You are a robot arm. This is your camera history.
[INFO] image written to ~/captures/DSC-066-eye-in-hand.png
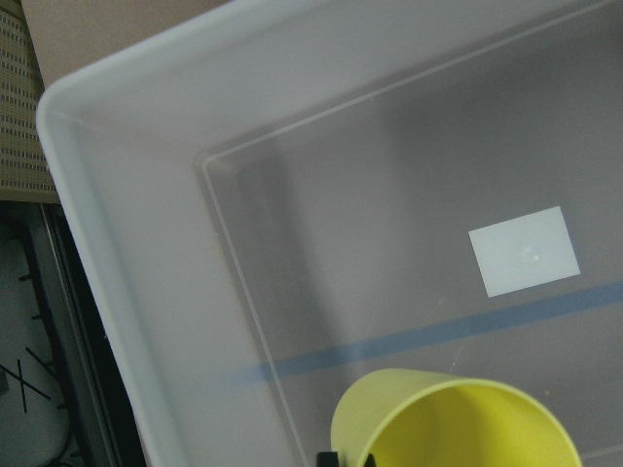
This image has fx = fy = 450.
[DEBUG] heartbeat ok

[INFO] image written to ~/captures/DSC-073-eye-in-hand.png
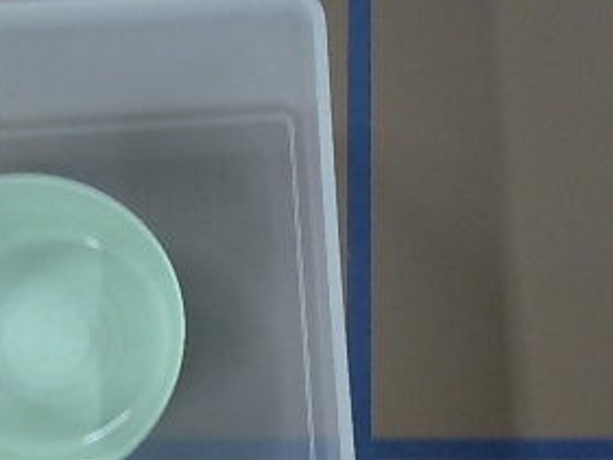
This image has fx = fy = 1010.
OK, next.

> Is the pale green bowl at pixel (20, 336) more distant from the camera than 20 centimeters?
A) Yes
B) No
A)
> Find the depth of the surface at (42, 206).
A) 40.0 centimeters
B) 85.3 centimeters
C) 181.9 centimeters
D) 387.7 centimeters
A)
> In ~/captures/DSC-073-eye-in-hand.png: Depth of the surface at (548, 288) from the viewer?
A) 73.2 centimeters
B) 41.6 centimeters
B)
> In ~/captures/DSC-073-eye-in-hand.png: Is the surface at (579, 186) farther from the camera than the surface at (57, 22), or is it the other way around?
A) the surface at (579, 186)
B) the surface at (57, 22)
A)
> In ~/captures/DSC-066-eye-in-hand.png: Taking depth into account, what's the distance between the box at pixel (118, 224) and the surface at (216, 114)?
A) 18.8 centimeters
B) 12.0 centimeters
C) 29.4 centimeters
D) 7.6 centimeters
D)
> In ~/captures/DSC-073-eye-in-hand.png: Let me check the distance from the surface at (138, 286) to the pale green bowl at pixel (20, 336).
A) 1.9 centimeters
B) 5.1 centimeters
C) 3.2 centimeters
B)
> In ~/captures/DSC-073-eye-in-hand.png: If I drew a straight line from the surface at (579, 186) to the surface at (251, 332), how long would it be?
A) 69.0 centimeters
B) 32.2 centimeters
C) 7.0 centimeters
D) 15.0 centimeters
D)
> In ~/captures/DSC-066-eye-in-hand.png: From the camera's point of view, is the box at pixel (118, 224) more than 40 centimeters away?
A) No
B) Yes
A)
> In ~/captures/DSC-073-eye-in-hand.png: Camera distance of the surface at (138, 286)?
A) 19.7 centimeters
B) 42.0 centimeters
B)
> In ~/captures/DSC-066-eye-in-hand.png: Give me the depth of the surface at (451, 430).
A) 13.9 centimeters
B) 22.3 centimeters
B)
